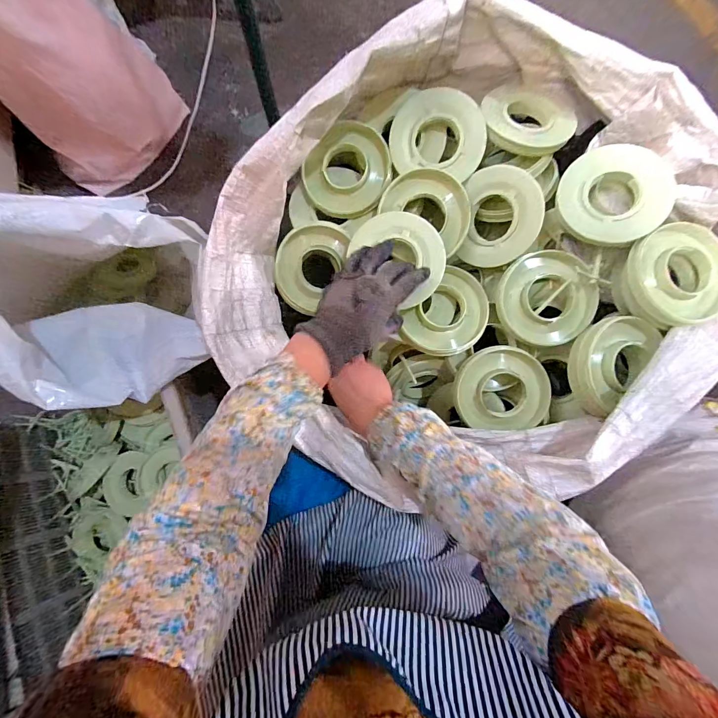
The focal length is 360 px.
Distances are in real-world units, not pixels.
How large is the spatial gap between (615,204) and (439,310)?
287 millimetres

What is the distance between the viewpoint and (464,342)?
515 mm

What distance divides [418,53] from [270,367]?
446 mm

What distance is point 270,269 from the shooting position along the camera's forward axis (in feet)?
1.794

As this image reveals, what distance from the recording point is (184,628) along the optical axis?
22.9cm

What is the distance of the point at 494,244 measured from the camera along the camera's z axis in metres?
0.507

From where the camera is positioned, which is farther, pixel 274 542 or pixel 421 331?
pixel 421 331

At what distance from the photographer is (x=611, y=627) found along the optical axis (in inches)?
9.32

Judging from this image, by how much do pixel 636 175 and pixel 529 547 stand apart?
484 mm

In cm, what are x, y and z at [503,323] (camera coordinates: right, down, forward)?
(20.9, -5.2, 51.6)

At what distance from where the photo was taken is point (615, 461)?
0.420 meters

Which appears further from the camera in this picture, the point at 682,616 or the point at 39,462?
the point at 39,462

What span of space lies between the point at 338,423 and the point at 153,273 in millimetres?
756

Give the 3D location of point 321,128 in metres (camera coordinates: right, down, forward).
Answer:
(-0.051, -0.309, 0.477)

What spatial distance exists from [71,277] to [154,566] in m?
0.905

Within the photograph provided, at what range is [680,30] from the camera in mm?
1470

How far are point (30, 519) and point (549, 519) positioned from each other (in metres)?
0.945

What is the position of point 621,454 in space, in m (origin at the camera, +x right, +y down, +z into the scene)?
(0.312, 0.113, 0.422)

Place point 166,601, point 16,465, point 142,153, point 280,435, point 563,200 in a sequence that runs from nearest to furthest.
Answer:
point 166,601 < point 280,435 < point 563,200 < point 16,465 < point 142,153

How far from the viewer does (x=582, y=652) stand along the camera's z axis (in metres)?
0.233

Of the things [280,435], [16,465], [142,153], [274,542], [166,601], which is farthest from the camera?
[142,153]

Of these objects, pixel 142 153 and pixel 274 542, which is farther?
pixel 142 153

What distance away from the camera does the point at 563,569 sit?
0.918 feet
